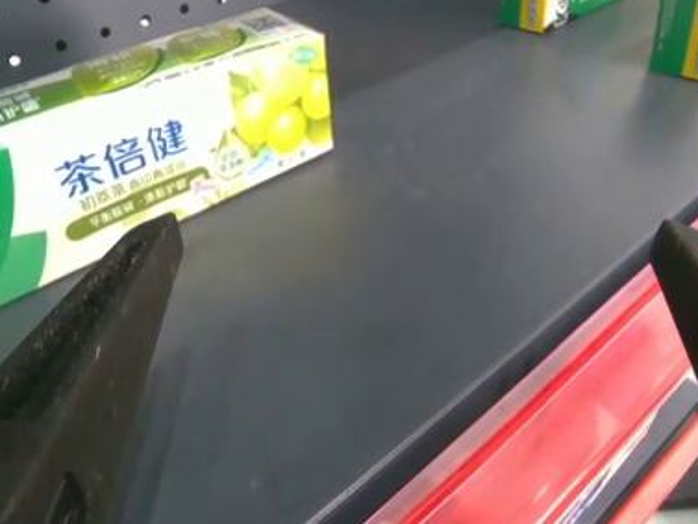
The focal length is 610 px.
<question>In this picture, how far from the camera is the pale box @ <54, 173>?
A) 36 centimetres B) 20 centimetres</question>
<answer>B) 20 centimetres</answer>
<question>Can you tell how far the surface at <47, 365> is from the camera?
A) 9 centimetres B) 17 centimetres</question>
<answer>A) 9 centimetres</answer>
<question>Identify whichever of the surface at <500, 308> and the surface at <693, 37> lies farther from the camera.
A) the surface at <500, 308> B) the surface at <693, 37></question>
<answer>B) the surface at <693, 37></answer>
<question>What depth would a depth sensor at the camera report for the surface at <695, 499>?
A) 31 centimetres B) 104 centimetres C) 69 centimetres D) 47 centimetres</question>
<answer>B) 104 centimetres</answer>
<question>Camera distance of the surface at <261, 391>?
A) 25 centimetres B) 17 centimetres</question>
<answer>B) 17 centimetres</answer>
